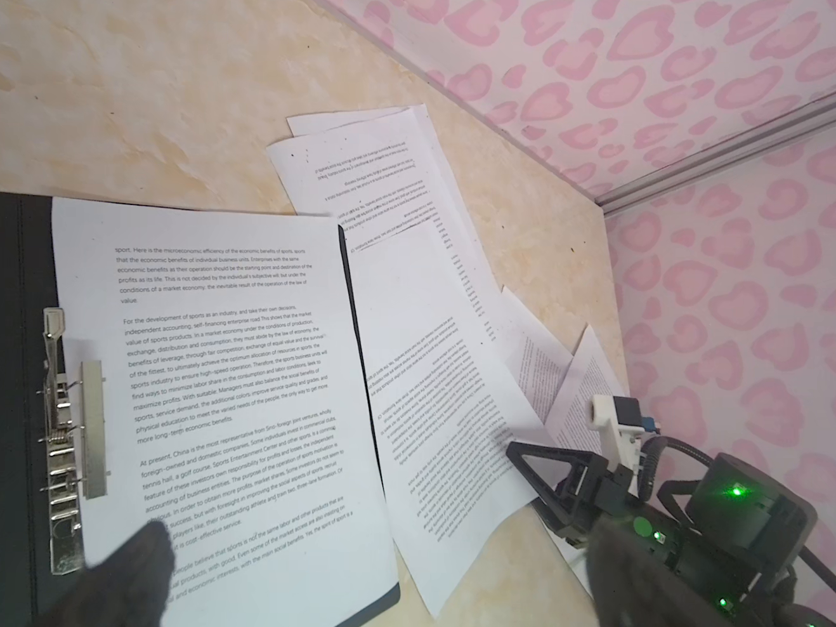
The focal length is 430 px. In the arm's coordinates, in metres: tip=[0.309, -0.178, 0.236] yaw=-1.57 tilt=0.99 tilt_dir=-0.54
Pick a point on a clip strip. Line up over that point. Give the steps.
Clip strip: at (64, 438)
Spot straight below the gripper: (143, 495)
Gap right in the image ≈ -0.045 m
Gap up in the image ≈ 0.030 m
Image right, in the arm's axes = (cos(yaw), sin(yaw)) = (cos(-1.57), sin(-1.57)) = (0.001, -1.000)
Image up, in the arm's axes = (-sin(yaw), cos(yaw)) = (1.000, 0.001)
Move = gap right × image right + gap up × image up = -0.045 × (0.001, -1.000) + 0.030 × (1.000, 0.001) = (0.030, 0.045) m
Target = tip + move = (0.309, -0.178) + (0.030, 0.045) = (0.339, -0.133) m
Distance to move = √(0.030² + 0.045²) = 0.054 m
Already lined up (within 0.02 m)? 0.054 ≥ 0.02, so no
